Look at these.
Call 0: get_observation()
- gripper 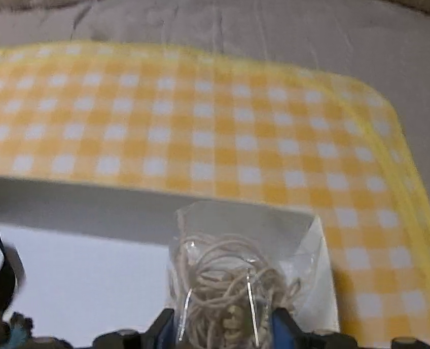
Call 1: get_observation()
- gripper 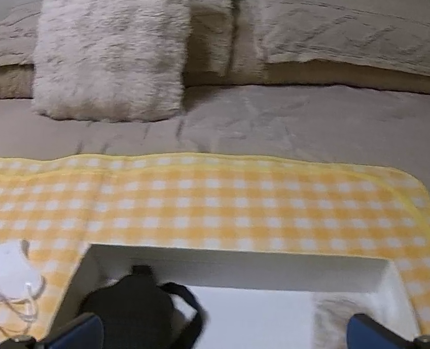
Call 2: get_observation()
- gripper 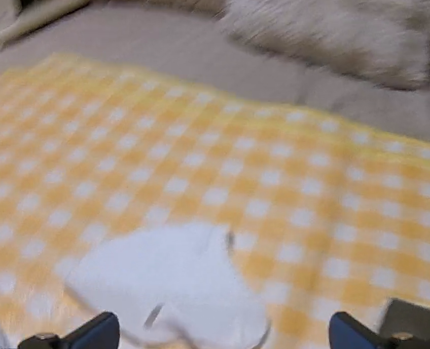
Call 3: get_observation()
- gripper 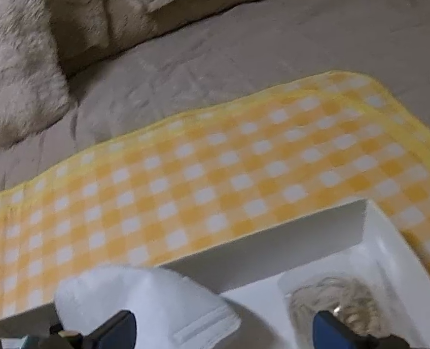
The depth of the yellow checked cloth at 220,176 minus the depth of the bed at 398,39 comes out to -135 mm.
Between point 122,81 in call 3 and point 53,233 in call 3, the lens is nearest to point 53,233 in call 3.
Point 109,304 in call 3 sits 231 mm from the camera.
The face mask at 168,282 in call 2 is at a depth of 254 mm.
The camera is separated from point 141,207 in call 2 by 327 mm.
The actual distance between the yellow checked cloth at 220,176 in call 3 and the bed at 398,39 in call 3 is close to 384 mm.
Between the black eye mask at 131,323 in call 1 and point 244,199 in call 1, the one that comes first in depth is the black eye mask at 131,323 in call 1.
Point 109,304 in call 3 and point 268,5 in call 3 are 707 mm apart.
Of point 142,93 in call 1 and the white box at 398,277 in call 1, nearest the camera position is the white box at 398,277 in call 1.
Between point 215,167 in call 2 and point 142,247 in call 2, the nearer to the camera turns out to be point 142,247 in call 2.
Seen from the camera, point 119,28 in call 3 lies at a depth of 723 mm.
